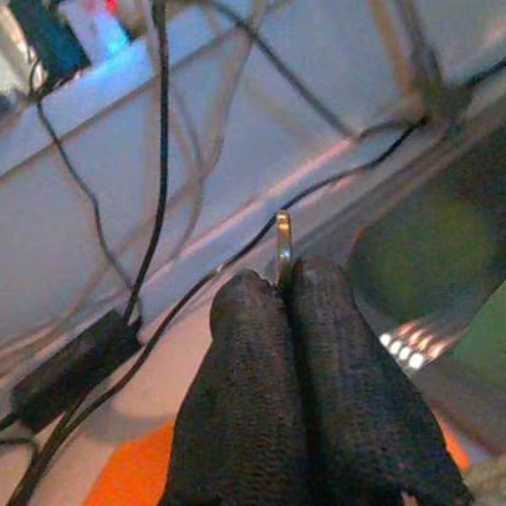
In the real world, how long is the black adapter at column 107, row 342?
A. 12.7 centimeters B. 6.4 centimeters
A.
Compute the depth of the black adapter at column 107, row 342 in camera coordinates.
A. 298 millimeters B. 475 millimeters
B.
